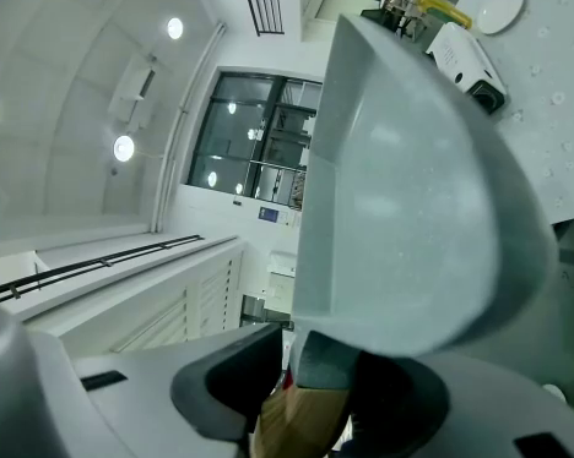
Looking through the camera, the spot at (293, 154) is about 425 centimetres away.
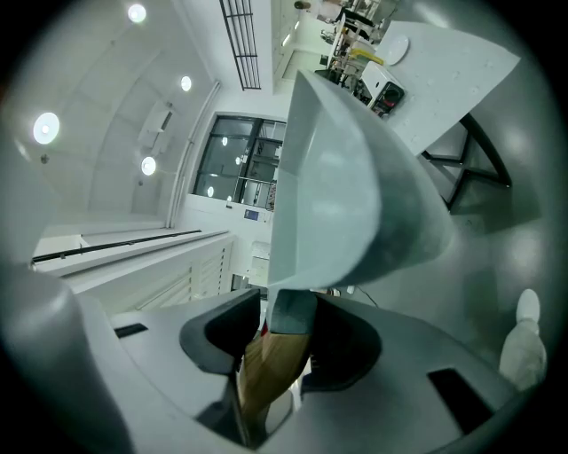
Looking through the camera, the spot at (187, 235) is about 256 centimetres away.
